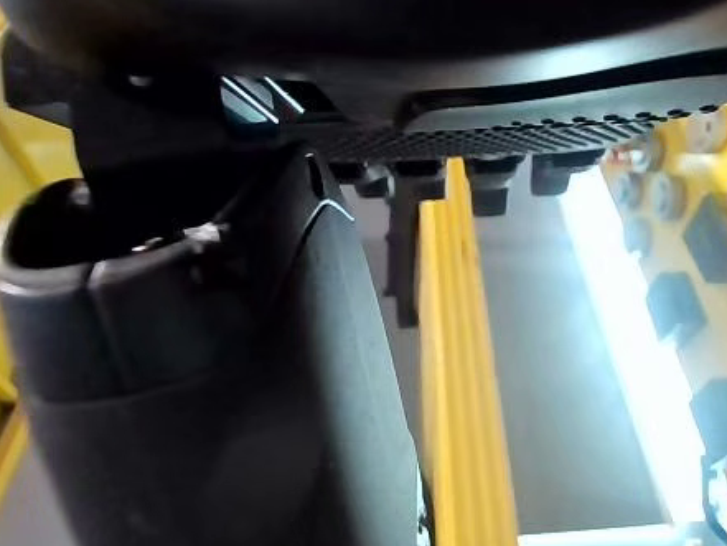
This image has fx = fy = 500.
What's the depth of the point at 579,55 in this frame? 5.4 cm
I need the actual distance from the point at 27,287 to the point at 579,55, not the on-screen one. 6.3 cm
What depth does the camera see the point at 332,421 at? 6.7 cm
